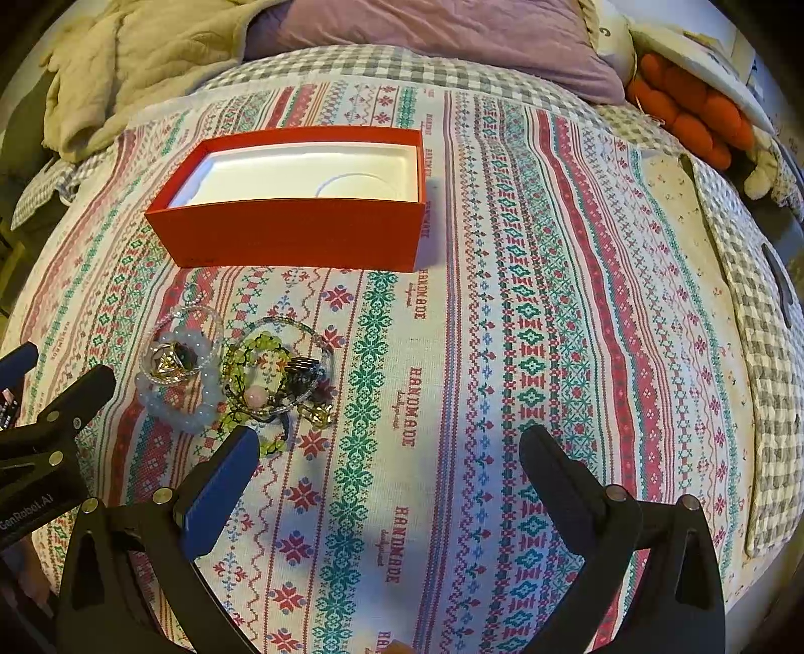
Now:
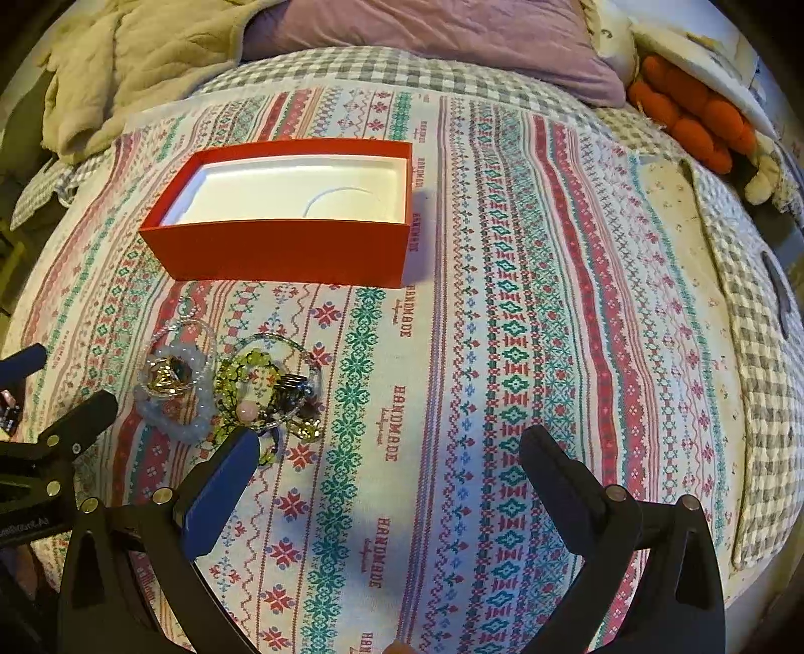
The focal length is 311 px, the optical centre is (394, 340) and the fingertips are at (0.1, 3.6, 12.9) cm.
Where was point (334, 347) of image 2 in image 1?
[347, 330]
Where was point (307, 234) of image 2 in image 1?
[319, 215]
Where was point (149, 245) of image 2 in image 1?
[155, 231]
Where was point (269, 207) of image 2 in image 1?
[278, 191]
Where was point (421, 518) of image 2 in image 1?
[441, 505]
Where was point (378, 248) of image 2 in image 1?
[391, 229]
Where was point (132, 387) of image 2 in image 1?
[134, 375]
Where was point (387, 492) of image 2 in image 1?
[404, 479]
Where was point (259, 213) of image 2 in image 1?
[269, 194]
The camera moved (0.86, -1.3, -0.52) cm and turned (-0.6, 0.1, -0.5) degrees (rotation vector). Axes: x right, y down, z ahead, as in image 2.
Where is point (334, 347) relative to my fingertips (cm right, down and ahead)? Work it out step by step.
Same point in image 1: (347, 330)
Lens distortion: small
Corrected for the turn = (347, 330) rotated by (0.6, -0.1, 0.5) degrees = (347, 326)
Shift in y = 326 - 347 = -21 px
Pixels from centre = 326 - 340 = -14 px
Depth = (focal length * move down - pixels from centre * move ahead) / shift = (311 * (-1.3) - (-14) * (-0.52)) / (-21) = (-404.3 - 7.28) / (-21) = -411.58 / (-21) = 19.6 cm
Right of the camera = (x - centre x) * depth / focal length = (334 - 394) * 19.6 / 311 = -3.8 cm
Down from the camera = (y - centre y) * depth / focal length = (347 - 340) * 19.6 / 311 = 0.4 cm
From the fingertips = (right, down, depth) - fingertips = (-3.8, 0.4, 19.6) - (0.1, 3.6, 12.9) = (-3.9, -3.2, 6.7) cm
Between the fingers? no
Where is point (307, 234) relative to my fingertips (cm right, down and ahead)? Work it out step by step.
Same point in image 1: (319, 215)
Lens distortion: too large to triangulate
Depth: about 16.9 cm
Right of the camera: about -5.1 cm
Down from the camera: about -6.2 cm
From the fingertips = (right, down, depth) - fingertips = (-5.1, -6.2, 16.9) - (0.1, 3.6, 12.9) = (-5.2, -9.8, 4.0) cm
Between the fingers? no
